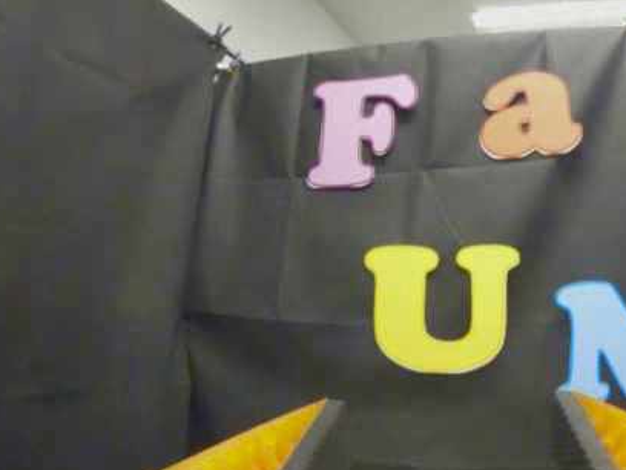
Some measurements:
Query: What's the camera's distance to the surface at 201,334, in m? Round it. Format: JSON
Result: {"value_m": 1.4}
Query: For this image, is the camera closer to the surface at 229,228 or not, when compared with the surface at 370,243? Format: JSON
Result: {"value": false}
Query: How far is the surface at 309,387 from where the picture was taken, in m? Round it. Format: JSON
Result: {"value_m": 1.2}
Query: Give an estimate of the distance between the surface at 201,334 and the surface at 309,387. (Unit: m) Round it. Format: JSON
Result: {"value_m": 0.4}
Query: The surface at 198,438 is how far from the camera, in m? Round it. Format: JSON
Result: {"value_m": 1.3}
